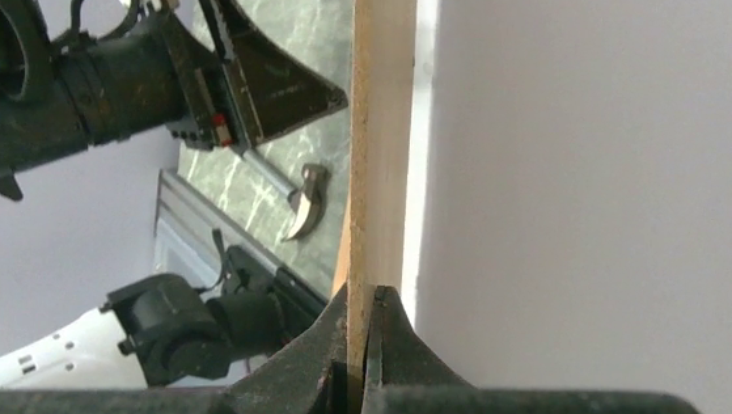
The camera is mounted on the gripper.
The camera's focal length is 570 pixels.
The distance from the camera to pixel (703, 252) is 10 inches.
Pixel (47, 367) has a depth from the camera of 16 inches.
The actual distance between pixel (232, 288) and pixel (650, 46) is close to 18 inches.
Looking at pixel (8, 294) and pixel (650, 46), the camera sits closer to pixel (650, 46).
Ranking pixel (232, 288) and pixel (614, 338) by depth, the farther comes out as pixel (232, 288).
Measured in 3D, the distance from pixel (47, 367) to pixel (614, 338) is 15 inches.
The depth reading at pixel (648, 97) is 11 inches.
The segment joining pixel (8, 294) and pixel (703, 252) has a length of 29 inches.
